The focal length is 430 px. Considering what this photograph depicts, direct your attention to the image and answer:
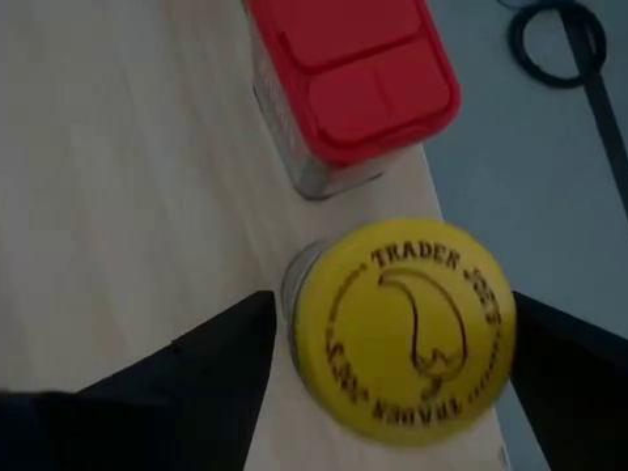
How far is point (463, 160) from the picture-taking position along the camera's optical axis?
3.723 ft

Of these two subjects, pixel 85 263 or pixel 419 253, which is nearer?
pixel 419 253

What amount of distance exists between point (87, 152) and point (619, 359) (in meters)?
0.199

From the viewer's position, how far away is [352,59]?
0.380 ft

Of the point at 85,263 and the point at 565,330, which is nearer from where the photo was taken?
the point at 565,330

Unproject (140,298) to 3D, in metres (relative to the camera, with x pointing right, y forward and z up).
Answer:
(-0.073, 0.186, -0.027)

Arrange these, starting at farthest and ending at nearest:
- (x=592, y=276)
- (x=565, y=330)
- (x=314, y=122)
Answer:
(x=592, y=276), (x=314, y=122), (x=565, y=330)

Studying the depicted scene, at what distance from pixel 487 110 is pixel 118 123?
1.160 m

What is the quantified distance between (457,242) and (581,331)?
2.9 centimetres

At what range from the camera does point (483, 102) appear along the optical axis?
1154 millimetres

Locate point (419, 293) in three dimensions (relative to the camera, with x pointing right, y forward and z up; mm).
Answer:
(22, 85, -12)

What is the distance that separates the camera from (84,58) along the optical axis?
191 millimetres

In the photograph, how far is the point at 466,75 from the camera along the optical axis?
45.48 inches

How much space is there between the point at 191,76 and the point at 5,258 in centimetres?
10.8

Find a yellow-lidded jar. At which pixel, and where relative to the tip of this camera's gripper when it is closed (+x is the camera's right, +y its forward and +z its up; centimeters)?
[402, 325], offset (-0.1, -2.3, 0.1)

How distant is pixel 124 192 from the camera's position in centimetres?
18.8

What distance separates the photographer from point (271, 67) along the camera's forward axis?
0.126m

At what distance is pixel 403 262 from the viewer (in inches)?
3.38
